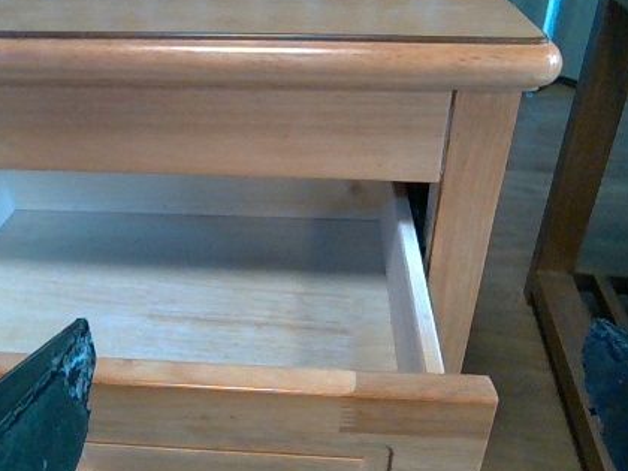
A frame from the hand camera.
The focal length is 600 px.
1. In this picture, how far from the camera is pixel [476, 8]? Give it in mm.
Approximately 373 millimeters.
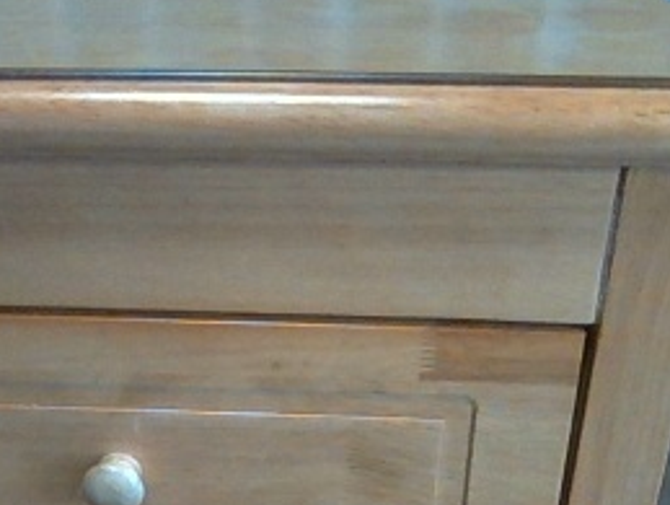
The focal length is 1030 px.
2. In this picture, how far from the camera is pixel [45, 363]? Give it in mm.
Approximately 400 millimeters.
